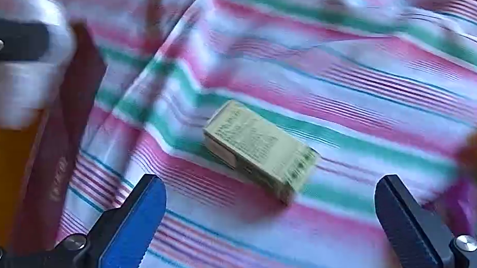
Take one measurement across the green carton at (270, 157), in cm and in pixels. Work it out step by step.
True span ≈ 7.4 cm
Opposite edges: (210, 118), (305, 180)
Span in pixels = √((305 - 210)² + (180 - 118)²) = 113 px
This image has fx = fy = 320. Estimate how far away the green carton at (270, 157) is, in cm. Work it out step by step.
Depth = focal length × true span / span in pixels = 320 × 7.4 / 113 = 21.0 cm
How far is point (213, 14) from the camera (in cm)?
32.2
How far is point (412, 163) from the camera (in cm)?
22.4
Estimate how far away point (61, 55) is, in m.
0.125
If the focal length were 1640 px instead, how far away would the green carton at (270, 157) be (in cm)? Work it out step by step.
Depth = focal length × true span / span in pixels = 1640 × 7.4 / 113 = 107.4 cm
